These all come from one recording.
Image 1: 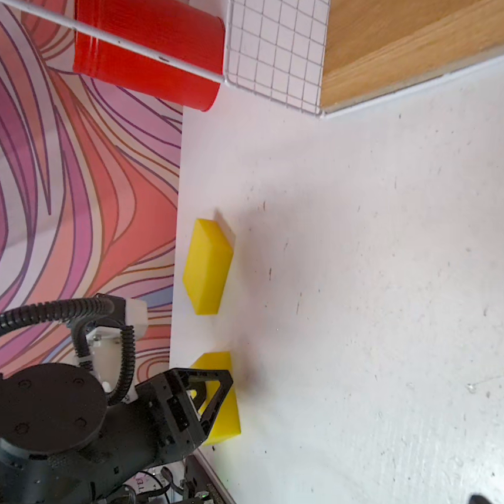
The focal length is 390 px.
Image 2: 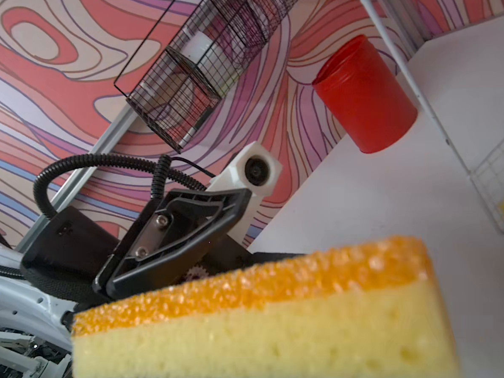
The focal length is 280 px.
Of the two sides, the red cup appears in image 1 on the left.
